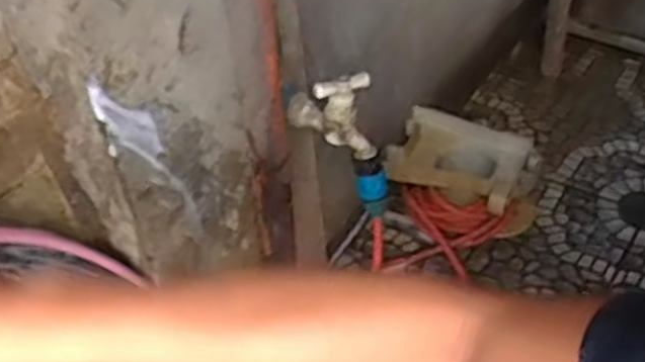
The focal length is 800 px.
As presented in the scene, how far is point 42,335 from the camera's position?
16.01 inches

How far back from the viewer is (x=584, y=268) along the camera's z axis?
1.198 meters

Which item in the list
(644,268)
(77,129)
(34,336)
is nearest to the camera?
(34,336)

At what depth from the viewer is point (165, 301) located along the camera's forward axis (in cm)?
41.6

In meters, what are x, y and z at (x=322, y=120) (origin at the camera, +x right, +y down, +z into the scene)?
(0.001, -0.064, 0.862)

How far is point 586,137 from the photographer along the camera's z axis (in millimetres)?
1410

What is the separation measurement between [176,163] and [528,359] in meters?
0.514

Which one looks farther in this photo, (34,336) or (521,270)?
(521,270)

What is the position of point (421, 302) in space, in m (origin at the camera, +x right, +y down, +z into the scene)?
(0.052, 0.064, 0.409)

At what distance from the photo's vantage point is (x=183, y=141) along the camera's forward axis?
81.3cm

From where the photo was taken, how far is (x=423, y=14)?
150.4 cm

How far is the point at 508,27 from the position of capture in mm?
1673

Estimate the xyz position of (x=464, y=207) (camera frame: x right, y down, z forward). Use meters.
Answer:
(0.225, 0.042, 1.246)

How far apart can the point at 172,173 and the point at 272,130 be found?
0.354 ft

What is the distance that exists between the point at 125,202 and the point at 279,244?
0.200 m

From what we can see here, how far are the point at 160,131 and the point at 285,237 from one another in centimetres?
20.7

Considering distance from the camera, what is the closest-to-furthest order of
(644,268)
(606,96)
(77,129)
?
1. (77,129)
2. (644,268)
3. (606,96)

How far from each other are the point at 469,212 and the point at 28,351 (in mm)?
916

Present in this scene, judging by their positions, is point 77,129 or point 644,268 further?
point 644,268

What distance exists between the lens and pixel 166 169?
800 millimetres

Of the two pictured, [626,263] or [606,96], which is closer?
[626,263]

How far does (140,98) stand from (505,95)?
953mm

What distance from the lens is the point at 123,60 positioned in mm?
710
